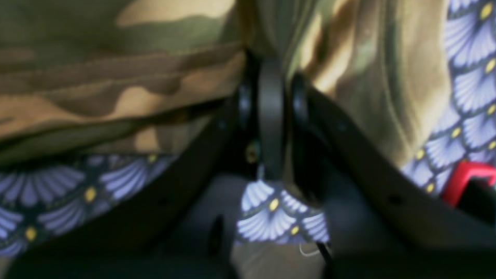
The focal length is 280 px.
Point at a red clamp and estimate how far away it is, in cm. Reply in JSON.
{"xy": [470, 170], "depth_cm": 17.1}
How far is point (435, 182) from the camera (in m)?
0.168
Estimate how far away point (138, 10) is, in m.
0.092
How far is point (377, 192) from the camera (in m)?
0.060
